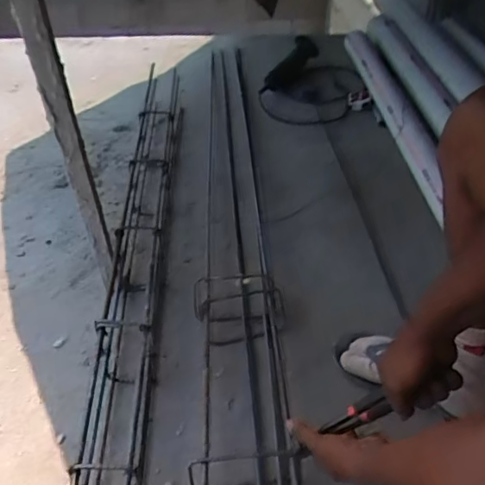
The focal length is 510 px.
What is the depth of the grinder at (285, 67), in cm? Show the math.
Endpoints: (305, 36), (261, 92)
Real span ~ 22.0 cm
Span in the image = sqrt((305 - 261)**2 + (92 - 36)**2) = 71 px
Depth = focal length * real span / span in the image = 510 * 22.0 / 71 = 158.0 cm
